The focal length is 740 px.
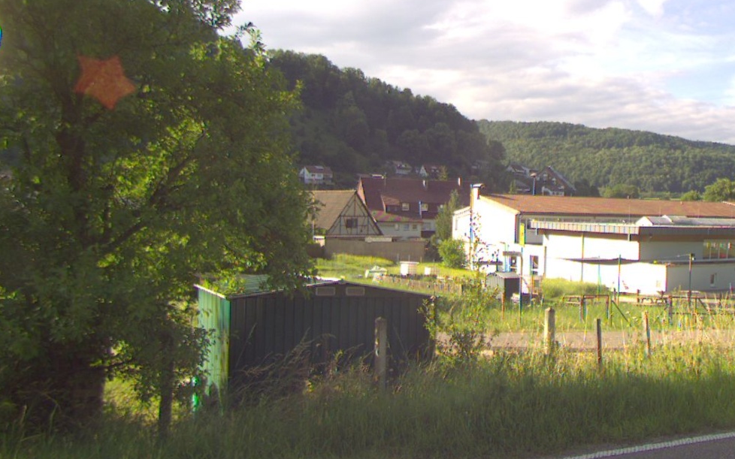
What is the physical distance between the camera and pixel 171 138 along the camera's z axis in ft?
22.9

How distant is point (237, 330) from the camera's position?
8.14m

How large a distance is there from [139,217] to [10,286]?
102 cm

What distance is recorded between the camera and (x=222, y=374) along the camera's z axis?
26.7 feet

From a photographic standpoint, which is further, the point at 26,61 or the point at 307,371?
the point at 307,371

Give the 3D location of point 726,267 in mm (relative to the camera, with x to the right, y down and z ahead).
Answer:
(28539, 2879, 56170)

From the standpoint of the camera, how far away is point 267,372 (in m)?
7.82

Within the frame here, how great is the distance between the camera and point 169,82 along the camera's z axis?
21.4 ft

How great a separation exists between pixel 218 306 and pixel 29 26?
355cm

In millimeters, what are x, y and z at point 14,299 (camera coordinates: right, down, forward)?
(-2738, 534, 6108)

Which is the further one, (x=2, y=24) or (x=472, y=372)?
(x=472, y=372)

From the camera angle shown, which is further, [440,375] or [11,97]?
[440,375]

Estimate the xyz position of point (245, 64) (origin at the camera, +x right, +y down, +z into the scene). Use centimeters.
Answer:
(-111, -146, 707)

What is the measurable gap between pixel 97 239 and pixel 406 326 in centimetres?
370

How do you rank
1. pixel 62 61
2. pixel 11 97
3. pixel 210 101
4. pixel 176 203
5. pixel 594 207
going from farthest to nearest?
1. pixel 594 207
2. pixel 210 101
3. pixel 11 97
4. pixel 176 203
5. pixel 62 61

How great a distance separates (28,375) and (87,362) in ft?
1.55

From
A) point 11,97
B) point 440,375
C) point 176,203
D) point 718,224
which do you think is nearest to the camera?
point 176,203

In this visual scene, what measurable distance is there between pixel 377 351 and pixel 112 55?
3745mm

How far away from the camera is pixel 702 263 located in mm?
54742

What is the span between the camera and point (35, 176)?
20.8ft

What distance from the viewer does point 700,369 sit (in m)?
7.37

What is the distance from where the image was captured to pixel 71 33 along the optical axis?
5953 millimetres

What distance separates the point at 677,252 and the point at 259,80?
56364mm
